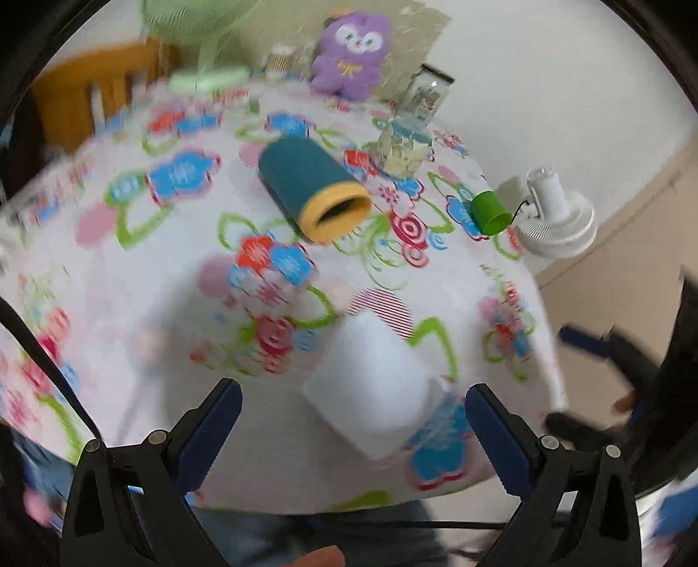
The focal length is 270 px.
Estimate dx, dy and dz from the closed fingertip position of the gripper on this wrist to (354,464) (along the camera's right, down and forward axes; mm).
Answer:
(3, 76, 32)

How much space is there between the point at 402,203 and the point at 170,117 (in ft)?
1.205

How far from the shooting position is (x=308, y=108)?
357 mm

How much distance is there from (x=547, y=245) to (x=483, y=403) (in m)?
0.759

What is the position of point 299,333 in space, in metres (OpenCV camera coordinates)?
(-0.038, 0.021, 0.193)

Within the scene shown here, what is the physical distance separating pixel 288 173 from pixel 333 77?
37.1 cm

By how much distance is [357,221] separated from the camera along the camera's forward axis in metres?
0.245

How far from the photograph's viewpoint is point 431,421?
195 mm

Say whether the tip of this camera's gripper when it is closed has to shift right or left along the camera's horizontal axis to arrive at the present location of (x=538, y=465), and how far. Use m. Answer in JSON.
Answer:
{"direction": "right", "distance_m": 0.056}

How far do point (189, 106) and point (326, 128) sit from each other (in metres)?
0.232

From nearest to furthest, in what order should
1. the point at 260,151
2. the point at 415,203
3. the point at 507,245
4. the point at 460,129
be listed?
the point at 260,151, the point at 415,203, the point at 507,245, the point at 460,129

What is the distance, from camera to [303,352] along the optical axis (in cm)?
18.8

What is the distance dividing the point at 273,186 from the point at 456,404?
10.00 inches

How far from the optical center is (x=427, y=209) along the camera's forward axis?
12.56 inches

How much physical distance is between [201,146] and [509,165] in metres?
0.847

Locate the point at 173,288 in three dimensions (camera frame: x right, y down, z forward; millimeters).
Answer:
(-136, -12, 172)

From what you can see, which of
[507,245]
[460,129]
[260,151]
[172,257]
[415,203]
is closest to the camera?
[172,257]

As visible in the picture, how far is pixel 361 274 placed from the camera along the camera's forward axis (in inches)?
9.30

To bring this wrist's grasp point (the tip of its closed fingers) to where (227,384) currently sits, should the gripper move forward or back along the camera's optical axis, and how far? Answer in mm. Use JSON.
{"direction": "back", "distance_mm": 27}

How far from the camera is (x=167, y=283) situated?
0.172m

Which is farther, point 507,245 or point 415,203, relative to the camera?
point 507,245

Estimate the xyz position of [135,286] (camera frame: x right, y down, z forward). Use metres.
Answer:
(-0.169, -0.014, 0.160)

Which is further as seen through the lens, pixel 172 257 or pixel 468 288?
pixel 468 288

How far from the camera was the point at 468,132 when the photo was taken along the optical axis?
0.583 m

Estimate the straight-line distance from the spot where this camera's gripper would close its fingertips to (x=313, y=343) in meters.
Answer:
0.068

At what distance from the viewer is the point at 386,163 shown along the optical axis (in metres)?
0.309

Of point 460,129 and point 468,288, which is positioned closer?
point 468,288
